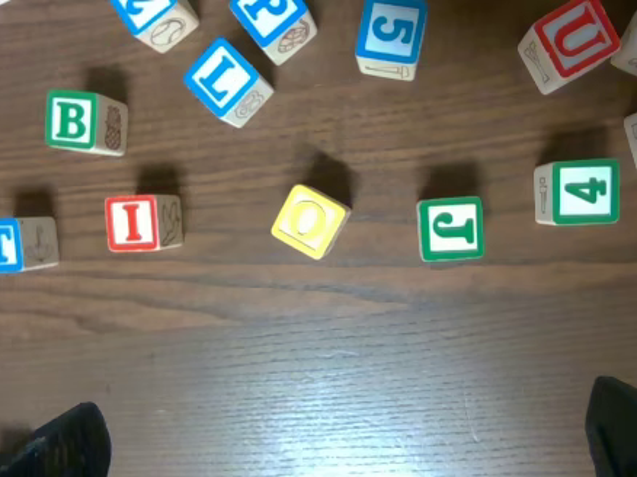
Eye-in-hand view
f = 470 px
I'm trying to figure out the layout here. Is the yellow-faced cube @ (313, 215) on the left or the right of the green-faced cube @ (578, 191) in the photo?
left

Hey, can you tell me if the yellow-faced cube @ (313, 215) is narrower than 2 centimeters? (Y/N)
N

